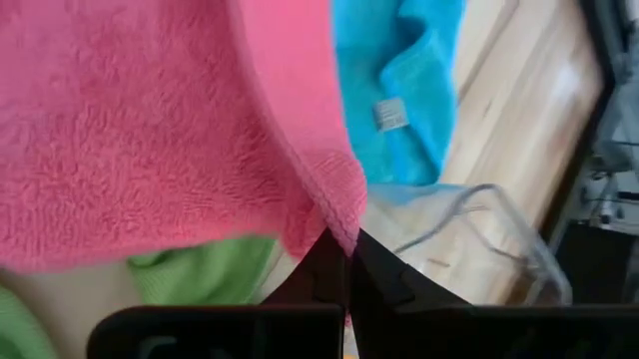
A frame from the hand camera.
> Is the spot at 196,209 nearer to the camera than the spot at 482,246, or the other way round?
the spot at 196,209
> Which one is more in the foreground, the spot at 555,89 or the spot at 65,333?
the spot at 65,333
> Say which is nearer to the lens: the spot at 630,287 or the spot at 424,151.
the spot at 424,151
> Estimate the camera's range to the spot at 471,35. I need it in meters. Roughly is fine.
roughly 0.29 m
